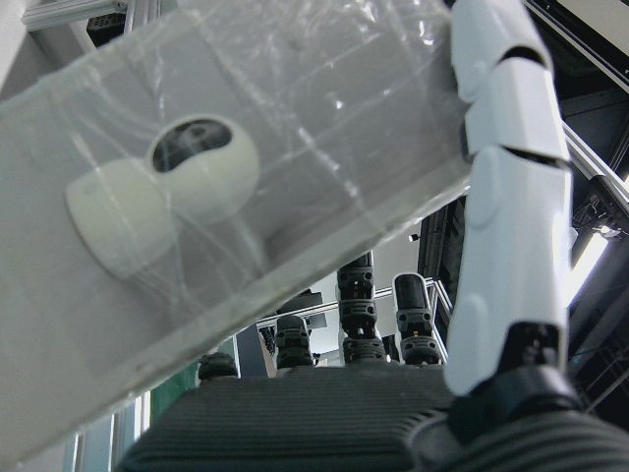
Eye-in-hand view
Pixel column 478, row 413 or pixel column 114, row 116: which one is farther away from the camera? Pixel column 114, row 116
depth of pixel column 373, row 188 Around 11.9 cm
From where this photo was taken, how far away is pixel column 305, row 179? Around 11.9 cm
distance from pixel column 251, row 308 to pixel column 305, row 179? Around 3.6 cm
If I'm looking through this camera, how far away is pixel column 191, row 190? Around 11.2 cm
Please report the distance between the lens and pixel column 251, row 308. Around 11.5 cm
